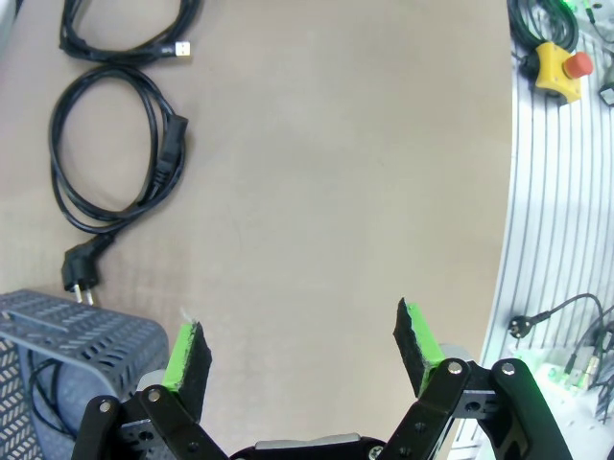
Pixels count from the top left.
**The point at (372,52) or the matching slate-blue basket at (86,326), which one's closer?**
the matching slate-blue basket at (86,326)

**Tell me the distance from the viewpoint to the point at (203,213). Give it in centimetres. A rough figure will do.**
about 29 cm

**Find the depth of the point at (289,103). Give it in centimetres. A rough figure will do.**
about 29 cm

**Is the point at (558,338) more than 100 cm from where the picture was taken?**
no

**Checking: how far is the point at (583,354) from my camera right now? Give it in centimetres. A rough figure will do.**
about 44 cm

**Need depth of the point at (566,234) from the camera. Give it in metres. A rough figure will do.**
about 0.46 m

